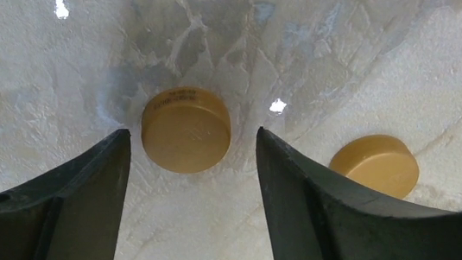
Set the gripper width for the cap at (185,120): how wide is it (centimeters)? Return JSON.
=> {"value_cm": 3.8}
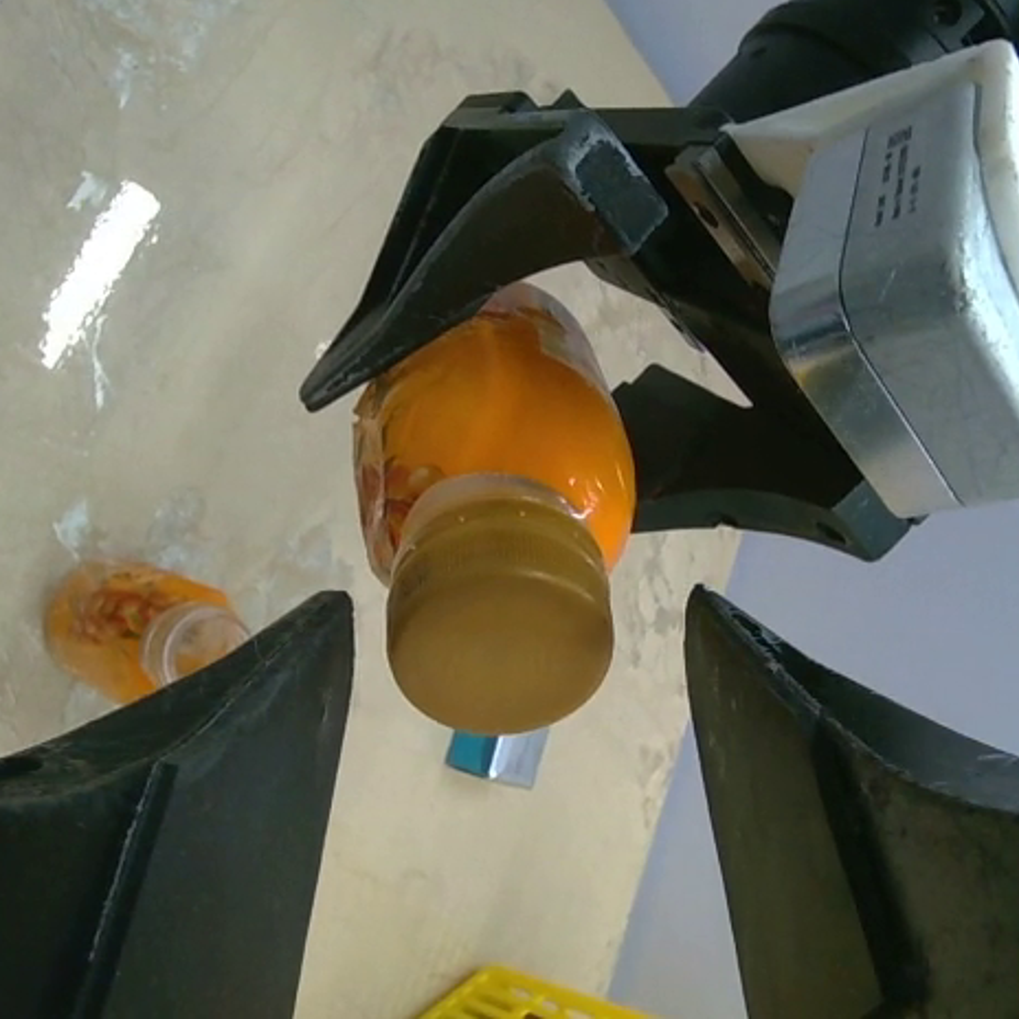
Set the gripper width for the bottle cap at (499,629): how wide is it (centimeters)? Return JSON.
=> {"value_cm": 3.8}
